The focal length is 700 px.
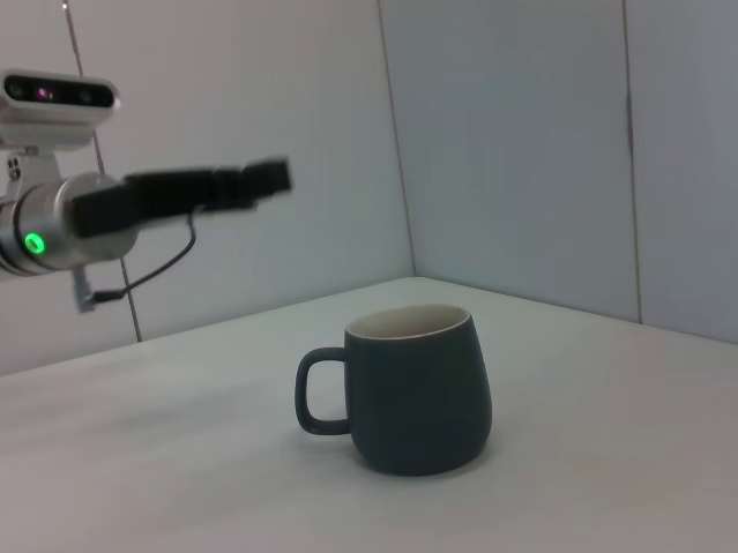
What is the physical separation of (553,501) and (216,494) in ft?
0.673

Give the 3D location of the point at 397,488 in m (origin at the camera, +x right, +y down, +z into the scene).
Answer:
(0.017, 0.127, 0.418)

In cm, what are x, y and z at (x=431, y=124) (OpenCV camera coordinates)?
(8.0, -19.5, 89.5)

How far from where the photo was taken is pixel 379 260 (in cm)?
100.0

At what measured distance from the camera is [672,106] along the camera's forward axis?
0.581m

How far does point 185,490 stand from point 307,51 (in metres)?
0.630

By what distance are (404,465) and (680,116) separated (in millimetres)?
371

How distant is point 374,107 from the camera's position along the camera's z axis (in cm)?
96.5

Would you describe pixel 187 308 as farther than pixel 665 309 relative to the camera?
Yes

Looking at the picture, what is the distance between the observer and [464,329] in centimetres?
43.5

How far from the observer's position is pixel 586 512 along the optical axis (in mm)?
369

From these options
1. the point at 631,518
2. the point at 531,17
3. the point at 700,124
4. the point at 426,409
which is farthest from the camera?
the point at 531,17

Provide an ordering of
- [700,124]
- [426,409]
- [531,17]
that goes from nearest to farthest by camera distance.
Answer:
[426,409]
[700,124]
[531,17]

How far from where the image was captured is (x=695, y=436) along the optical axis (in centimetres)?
43.4

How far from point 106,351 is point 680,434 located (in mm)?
647

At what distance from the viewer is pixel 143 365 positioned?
2.469ft

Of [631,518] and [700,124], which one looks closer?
[631,518]

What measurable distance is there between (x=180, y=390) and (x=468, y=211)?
412 millimetres

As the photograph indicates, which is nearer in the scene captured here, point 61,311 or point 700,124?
point 700,124

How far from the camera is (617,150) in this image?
642 mm

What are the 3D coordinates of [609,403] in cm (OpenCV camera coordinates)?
(17.0, 9.0, 49.7)

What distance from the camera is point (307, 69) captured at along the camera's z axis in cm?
91.8

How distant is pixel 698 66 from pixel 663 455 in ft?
1.033
